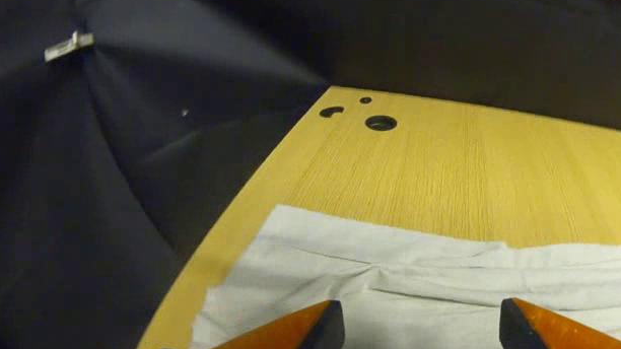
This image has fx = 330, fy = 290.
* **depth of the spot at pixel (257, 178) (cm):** 43.4
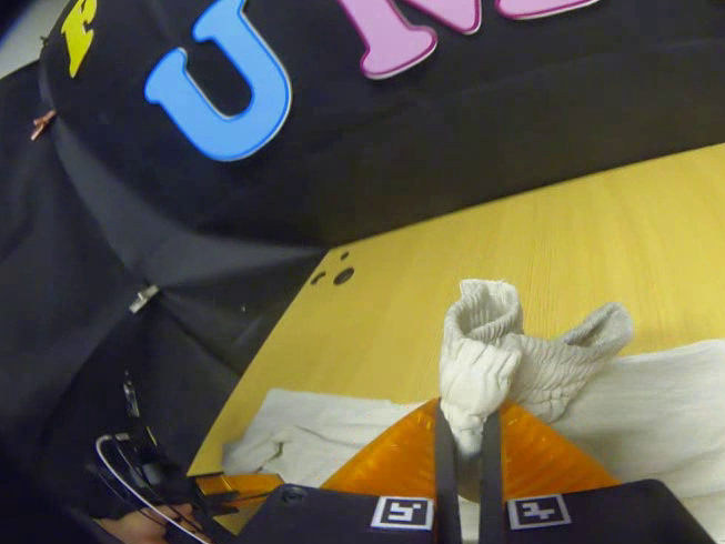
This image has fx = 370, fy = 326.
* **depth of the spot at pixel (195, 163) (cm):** 69.9
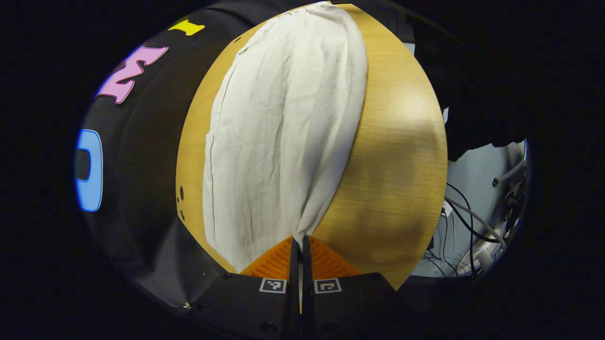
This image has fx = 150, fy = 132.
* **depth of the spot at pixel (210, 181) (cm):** 24.5
